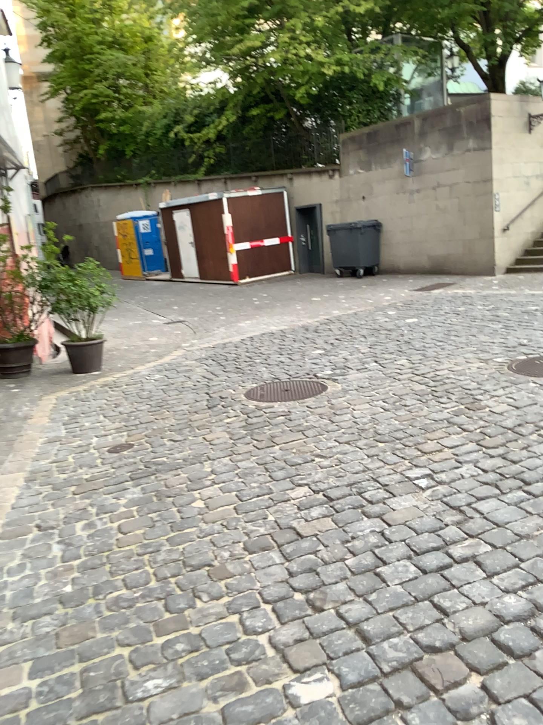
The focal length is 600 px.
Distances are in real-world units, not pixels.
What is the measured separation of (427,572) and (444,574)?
66 mm

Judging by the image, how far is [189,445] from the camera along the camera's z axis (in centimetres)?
407

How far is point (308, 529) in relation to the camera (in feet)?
9.17

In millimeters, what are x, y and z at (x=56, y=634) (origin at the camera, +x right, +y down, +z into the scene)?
(-805, 1019, 2236)

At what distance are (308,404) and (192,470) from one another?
134 cm

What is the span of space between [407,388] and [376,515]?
2093 millimetres

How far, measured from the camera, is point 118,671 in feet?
6.63

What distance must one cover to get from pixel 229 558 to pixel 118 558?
0.51m

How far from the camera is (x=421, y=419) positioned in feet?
13.4

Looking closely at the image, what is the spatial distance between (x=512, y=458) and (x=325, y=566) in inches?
55.3

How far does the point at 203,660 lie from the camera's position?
204cm

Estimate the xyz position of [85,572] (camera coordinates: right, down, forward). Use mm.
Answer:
(-820, 924, 2623)

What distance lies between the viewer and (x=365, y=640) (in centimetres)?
204

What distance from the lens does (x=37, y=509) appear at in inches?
129

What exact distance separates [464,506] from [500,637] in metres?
0.90

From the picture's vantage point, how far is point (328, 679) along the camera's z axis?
1889mm

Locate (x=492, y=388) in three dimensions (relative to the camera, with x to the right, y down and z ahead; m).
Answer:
(1.66, 0.21, 4.55)

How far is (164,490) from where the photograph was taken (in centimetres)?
338
